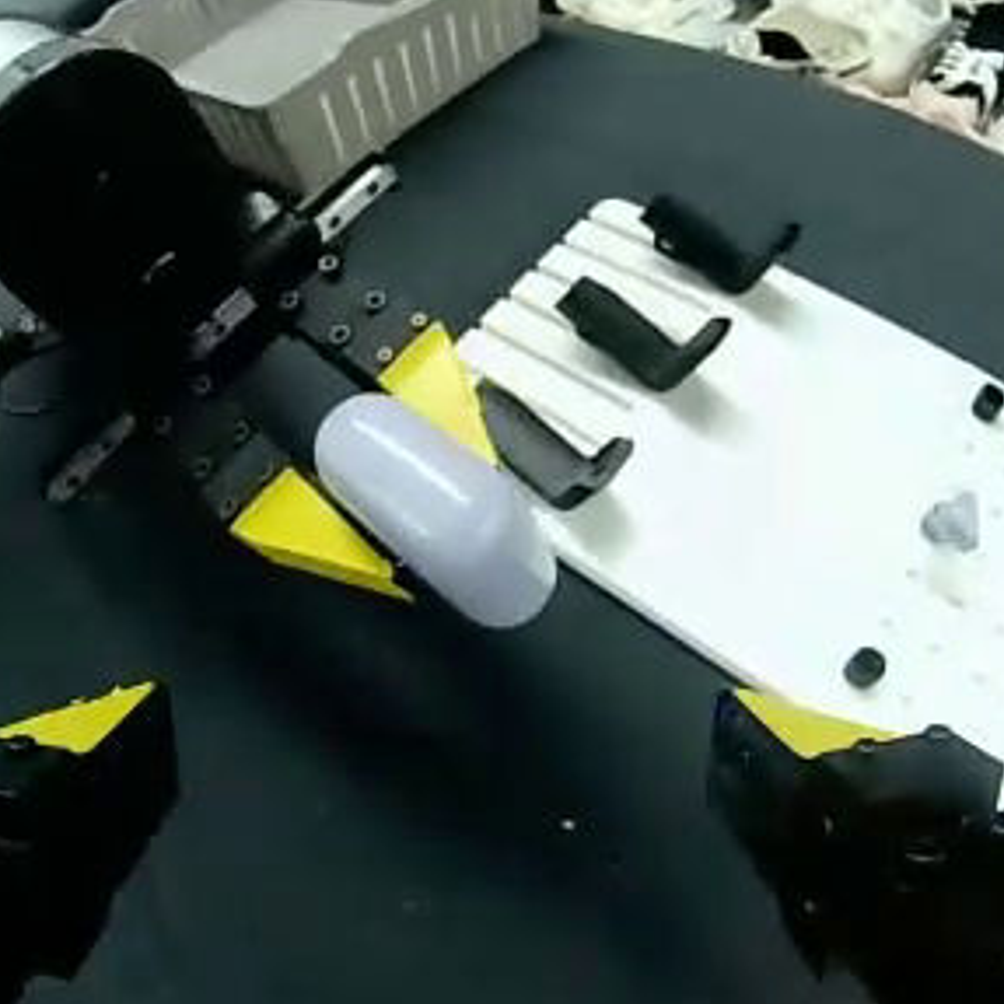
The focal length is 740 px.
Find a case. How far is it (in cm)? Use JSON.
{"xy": [432, 515], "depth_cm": 12.7}
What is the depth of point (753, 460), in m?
0.248
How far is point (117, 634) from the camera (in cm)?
27.7
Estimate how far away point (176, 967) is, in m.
0.196
